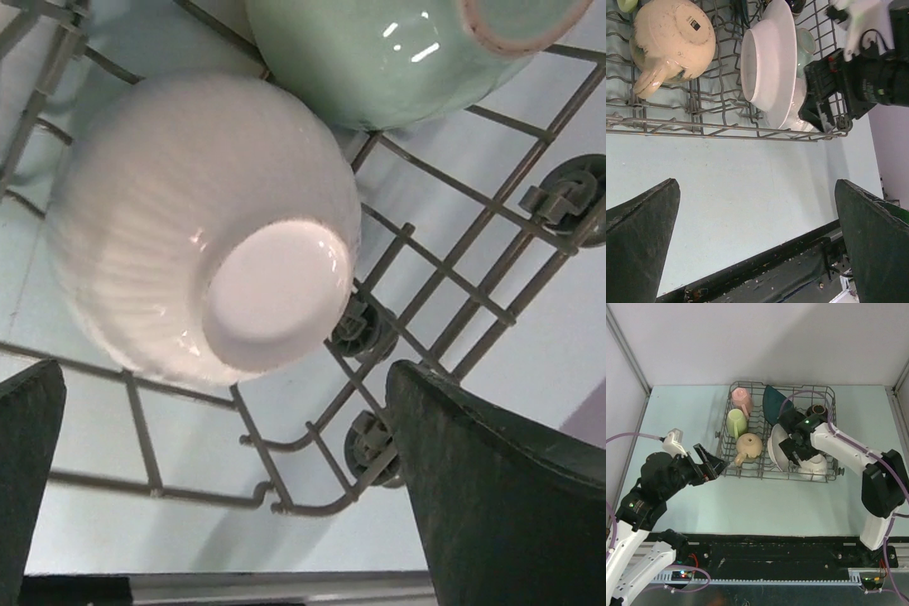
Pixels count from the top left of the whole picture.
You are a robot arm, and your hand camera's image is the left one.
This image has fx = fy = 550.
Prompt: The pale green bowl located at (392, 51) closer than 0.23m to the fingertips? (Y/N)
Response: Y

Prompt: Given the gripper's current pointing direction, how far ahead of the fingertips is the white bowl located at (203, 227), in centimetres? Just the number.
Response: 3.1

